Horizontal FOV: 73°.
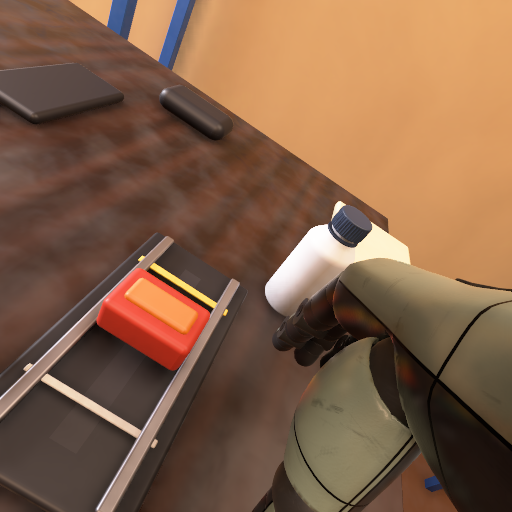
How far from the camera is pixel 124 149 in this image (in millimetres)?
360

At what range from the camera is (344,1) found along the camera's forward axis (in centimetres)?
76.8

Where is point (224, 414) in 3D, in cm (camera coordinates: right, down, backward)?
(-2.0, 10.0, -22.0)

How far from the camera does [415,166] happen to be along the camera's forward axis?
0.903 m

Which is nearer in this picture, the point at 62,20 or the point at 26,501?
the point at 26,501

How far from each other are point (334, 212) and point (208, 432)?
35.7 centimetres

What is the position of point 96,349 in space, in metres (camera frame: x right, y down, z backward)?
(-0.089, 0.052, -0.194)

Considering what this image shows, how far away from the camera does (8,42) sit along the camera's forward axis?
0.390 m

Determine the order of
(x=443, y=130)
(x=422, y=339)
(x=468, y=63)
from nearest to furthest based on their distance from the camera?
(x=422, y=339)
(x=468, y=63)
(x=443, y=130)

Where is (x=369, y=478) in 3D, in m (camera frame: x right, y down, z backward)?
(0.027, 0.052, -0.082)

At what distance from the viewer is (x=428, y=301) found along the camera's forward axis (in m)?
0.079

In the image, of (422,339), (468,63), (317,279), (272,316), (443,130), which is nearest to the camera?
(422,339)

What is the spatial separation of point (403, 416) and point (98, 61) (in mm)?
549

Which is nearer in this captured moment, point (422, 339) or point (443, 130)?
point (422, 339)

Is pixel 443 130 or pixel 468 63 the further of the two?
pixel 443 130

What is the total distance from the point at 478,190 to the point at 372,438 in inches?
39.33

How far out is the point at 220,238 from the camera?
1.110 ft

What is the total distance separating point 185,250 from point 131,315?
0.108 metres

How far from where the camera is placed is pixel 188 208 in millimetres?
346

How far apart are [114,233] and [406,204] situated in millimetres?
874

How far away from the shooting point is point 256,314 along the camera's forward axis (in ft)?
0.960

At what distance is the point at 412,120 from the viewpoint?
0.851m

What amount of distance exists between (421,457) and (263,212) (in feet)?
4.404
